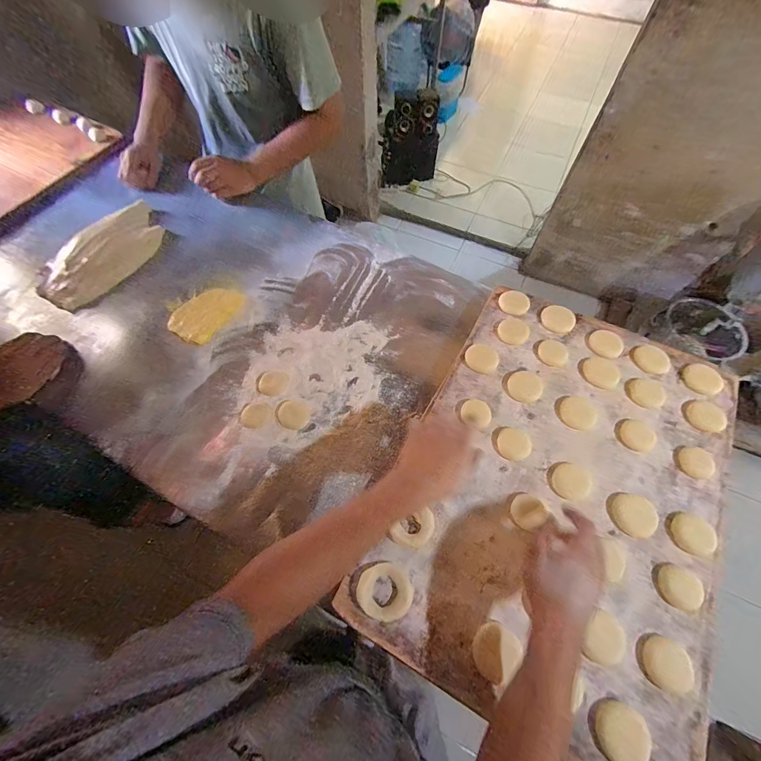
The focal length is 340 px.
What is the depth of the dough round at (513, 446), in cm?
52.0
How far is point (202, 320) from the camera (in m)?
0.67
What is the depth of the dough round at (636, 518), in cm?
47.7
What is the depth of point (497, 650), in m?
0.39
